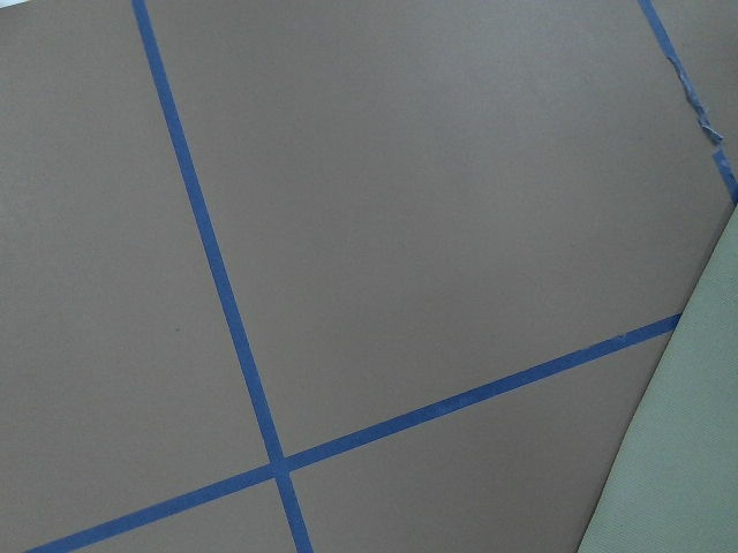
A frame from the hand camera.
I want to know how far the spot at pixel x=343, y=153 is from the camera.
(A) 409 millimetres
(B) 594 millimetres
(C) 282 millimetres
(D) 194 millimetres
(A) 409 millimetres
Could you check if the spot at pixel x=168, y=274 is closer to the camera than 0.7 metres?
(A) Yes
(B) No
(A) Yes
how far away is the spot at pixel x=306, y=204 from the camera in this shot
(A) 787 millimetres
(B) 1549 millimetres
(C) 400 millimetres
(C) 400 millimetres
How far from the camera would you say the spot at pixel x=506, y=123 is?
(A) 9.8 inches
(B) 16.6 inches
(B) 16.6 inches
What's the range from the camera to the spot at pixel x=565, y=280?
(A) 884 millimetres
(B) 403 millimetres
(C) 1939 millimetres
(B) 403 millimetres
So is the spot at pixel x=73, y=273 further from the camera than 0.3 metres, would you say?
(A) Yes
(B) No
(A) Yes
